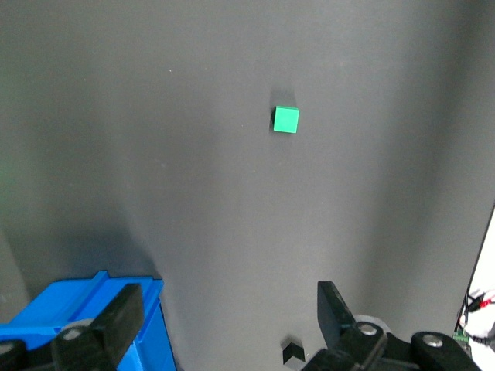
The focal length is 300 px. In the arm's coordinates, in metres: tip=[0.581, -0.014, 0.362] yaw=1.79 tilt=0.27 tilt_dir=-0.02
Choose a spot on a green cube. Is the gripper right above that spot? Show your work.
Green cube: at (286, 120)
Going straight down, the gripper lands at: (257, 151)
Offset right in the picture ≈ 0.046 m
Offset up in the picture ≈ 0.056 m
Picture right, in the arm's axes = (cos(yaw), sin(yaw)) = (cos(1.79), sin(1.79)) = (-0.217, 0.976)
Picture up, in the arm's axes = (-sin(yaw), cos(yaw)) = (-0.976, -0.217)
Move = offset right · picture right + offset up · picture up = 0.046 · (-0.217, 0.976) + 0.056 · (-0.976, -0.217) = (-0.065, 0.033) m
New position = tip + move = (0.581, -0.014) + (-0.065, 0.033) = (0.516, 0.019) m
Distance to move = √((-0.065)² + 0.033²) = 0.073 m
Lined up (within 0.02 m)? 0.073 ≥ 0.02, so no
